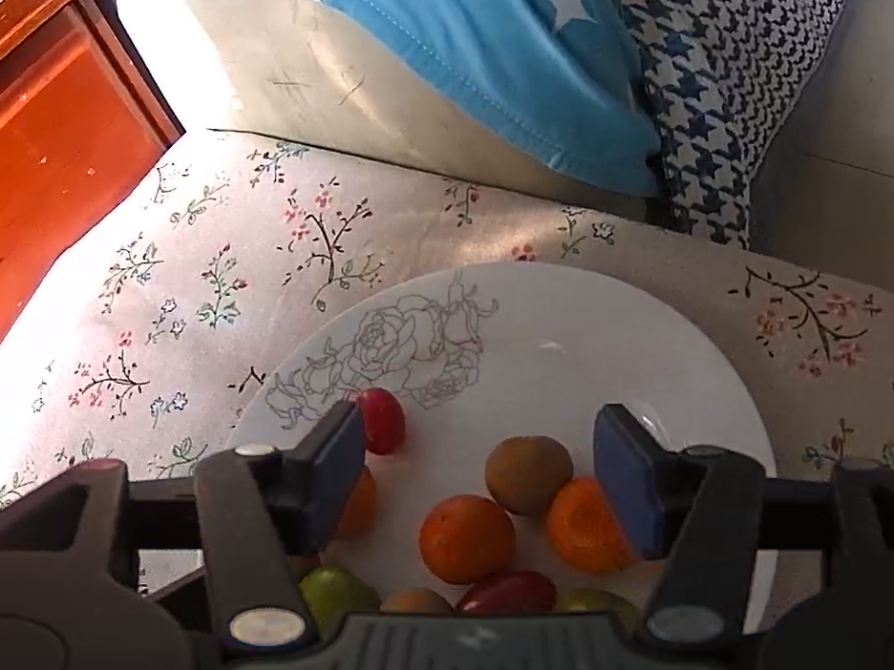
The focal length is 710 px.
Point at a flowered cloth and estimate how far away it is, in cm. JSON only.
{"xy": [153, 331], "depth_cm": 34.6}
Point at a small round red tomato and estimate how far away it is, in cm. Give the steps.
Position in the image: (381, 412)
Endpoints: (374, 388), (391, 453)
Span in the image = sqrt((391 - 374)^2 + (453 - 388)^2) = 67 px
Physical span: about 2.5 cm
Depth = focal length * physical span / span in the image = 710 * 2.5 / 67 = 26.5 cm
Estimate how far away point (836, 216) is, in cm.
69.5
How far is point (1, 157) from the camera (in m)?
0.364
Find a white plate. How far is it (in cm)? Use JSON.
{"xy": [487, 352], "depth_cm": 27.1}
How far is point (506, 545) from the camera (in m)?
0.206
